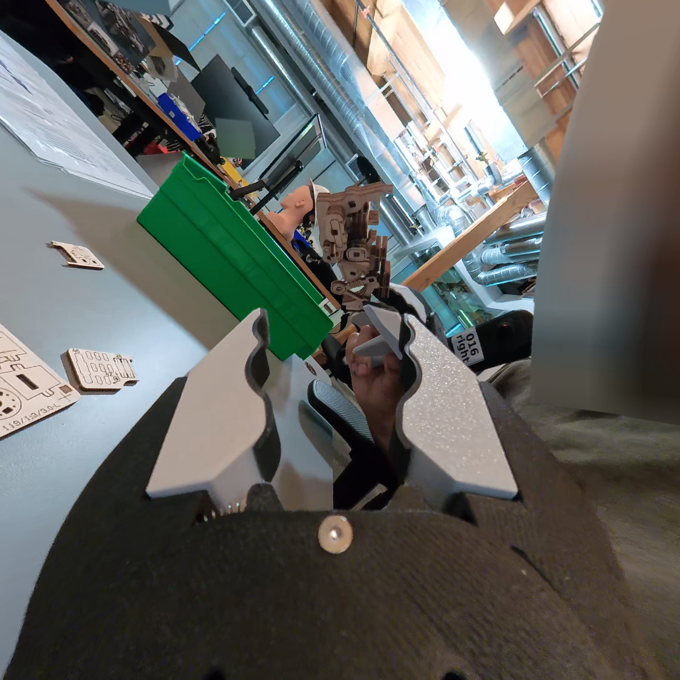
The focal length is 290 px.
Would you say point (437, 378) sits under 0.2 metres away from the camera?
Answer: Yes.
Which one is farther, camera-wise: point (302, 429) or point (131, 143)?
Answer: Point (131, 143).
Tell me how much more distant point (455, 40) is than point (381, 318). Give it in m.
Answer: Around 1.85 metres.
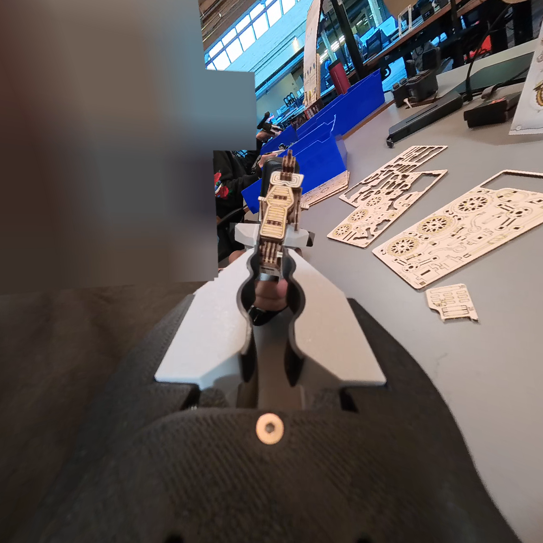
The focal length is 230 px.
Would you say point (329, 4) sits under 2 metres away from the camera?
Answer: No.
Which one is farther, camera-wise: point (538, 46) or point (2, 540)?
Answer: Point (538, 46).
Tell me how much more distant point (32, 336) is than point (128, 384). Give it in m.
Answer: Around 0.09 metres.
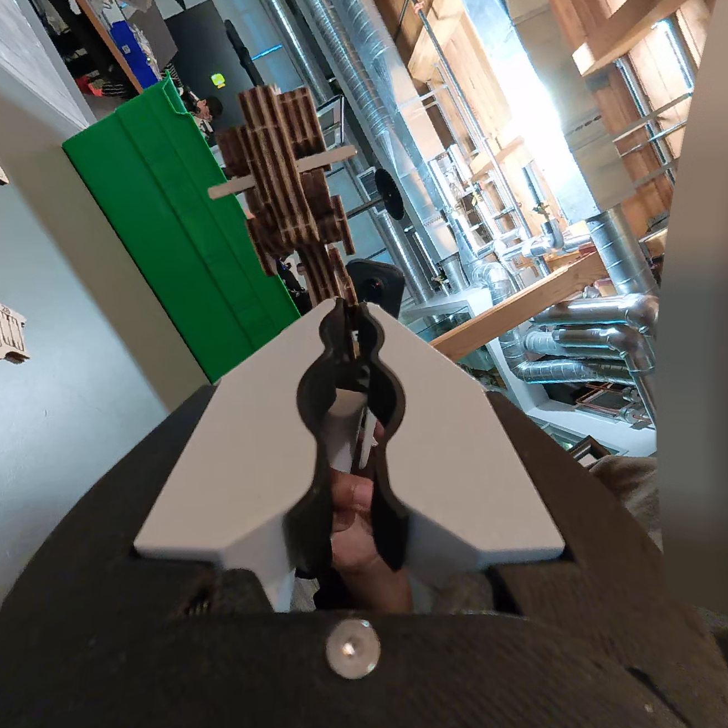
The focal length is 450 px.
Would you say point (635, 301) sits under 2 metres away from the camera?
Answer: No.
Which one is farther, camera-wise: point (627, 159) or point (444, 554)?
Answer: Point (627, 159).
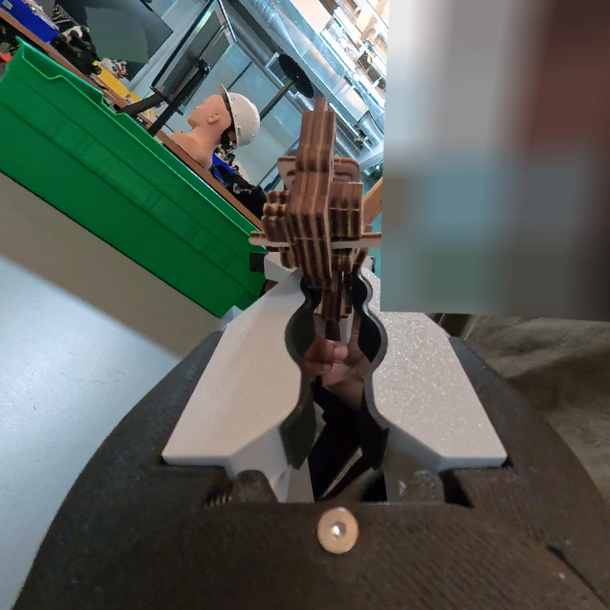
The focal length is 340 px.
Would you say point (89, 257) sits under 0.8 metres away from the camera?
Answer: Yes.
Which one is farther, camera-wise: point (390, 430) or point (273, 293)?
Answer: Point (273, 293).
